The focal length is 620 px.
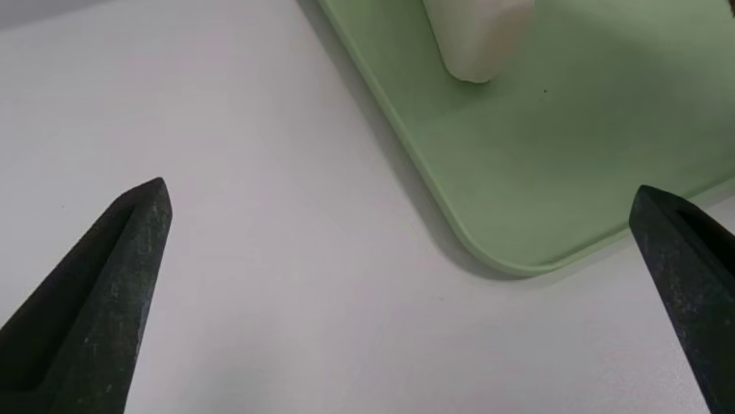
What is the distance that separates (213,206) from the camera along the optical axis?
0.274 meters

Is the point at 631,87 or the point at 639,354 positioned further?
the point at 631,87

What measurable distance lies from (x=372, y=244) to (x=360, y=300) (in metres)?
0.027

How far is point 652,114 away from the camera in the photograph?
1.073 ft

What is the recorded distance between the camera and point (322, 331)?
255 mm

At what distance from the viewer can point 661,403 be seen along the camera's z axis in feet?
0.852

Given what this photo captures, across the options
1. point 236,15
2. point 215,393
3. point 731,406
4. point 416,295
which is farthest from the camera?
point 236,15

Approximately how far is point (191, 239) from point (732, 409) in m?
0.217

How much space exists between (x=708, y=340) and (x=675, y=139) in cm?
25.1

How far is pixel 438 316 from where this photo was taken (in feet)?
0.867

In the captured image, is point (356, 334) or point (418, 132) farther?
point (418, 132)

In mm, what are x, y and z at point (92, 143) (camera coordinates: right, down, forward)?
(-126, -29, 280)

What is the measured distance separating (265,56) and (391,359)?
0.534ft

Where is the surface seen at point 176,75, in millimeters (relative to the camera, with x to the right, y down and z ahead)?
(-94, -64, 302)

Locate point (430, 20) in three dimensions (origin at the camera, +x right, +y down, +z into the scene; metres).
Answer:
(0.032, -0.096, 0.325)

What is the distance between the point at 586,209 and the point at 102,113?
0.232 m

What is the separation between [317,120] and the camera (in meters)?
0.301

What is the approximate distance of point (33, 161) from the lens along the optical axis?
0.272m

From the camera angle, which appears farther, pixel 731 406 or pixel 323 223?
pixel 323 223

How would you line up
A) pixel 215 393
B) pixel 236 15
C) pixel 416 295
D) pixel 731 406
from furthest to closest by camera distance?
1. pixel 236 15
2. pixel 416 295
3. pixel 215 393
4. pixel 731 406

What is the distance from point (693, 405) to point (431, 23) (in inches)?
8.53

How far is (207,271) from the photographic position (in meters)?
0.260

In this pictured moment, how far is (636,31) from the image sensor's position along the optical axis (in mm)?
352
